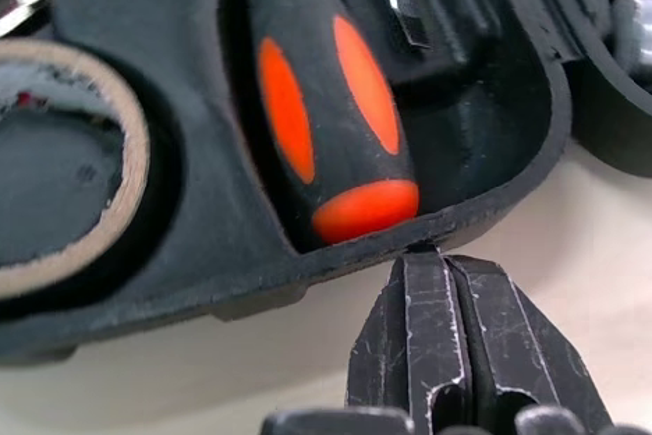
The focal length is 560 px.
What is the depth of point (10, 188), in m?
0.11
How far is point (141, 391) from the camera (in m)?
0.11
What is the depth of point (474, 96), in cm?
14.3
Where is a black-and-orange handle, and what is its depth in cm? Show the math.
Pixel: (335, 124)
Edge pixels: (260, 85), (371, 53)
Span in the image = √((371 - 260)² + (85 - 53)²) = 116 px
Physical span ≈ 2.5 cm
Distance from the camera = focal length × physical span / span in the image = 560 × 2.5 / 116 = 12.1 cm
